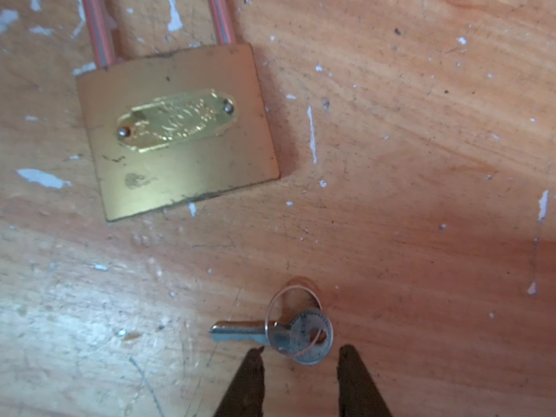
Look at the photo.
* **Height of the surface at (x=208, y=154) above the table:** 0.016 metres.
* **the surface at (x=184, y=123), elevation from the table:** 0.016 metres.
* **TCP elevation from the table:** 0.021 metres.
